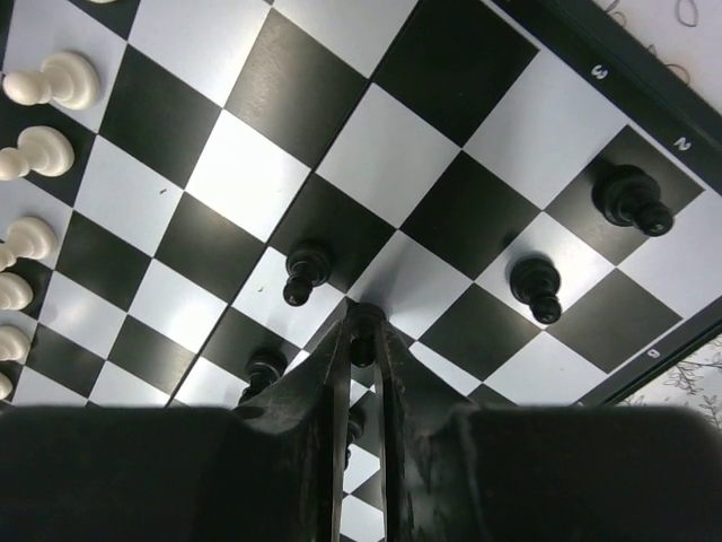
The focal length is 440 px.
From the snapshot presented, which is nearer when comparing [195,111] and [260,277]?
[195,111]

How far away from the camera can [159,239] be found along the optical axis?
0.513 ft

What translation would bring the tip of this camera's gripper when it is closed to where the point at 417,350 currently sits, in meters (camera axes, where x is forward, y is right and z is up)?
(0.016, 0.021, -0.009)

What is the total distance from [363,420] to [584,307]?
0.098 metres

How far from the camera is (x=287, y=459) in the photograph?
4.6 centimetres

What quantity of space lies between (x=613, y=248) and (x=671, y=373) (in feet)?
0.252

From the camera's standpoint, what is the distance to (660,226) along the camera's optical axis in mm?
109

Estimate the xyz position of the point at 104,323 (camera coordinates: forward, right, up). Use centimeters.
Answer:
(18.0, -10.7, -2.0)

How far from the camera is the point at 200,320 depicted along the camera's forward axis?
0.172m

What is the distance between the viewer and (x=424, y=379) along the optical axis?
0.094m

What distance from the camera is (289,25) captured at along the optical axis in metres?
0.118

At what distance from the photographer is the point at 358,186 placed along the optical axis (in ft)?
0.451

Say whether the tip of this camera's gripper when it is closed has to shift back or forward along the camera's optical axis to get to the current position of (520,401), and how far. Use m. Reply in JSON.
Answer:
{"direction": "forward", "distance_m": 0.022}

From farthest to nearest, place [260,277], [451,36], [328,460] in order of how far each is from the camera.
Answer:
[260,277] → [451,36] → [328,460]

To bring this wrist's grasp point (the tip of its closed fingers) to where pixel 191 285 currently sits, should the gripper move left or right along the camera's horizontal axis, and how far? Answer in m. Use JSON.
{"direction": "left", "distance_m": 0.063}

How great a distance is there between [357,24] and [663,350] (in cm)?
14.5

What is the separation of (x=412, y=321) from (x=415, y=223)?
1.49 inches

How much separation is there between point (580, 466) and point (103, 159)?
16.1 cm

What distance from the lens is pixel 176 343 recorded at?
0.180 metres

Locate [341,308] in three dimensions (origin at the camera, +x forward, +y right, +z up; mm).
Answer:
(160, -9, -12)

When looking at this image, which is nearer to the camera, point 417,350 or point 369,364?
point 369,364

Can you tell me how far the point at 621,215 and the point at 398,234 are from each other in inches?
2.53

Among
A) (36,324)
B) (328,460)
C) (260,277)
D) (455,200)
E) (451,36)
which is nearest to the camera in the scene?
(328,460)

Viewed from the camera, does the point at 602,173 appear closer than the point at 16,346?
Yes

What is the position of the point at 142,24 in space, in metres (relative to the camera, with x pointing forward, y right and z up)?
(0.123, -0.063, 0.071)

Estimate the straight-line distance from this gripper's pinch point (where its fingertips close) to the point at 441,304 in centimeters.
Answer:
3.0

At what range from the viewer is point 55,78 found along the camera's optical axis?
122 millimetres
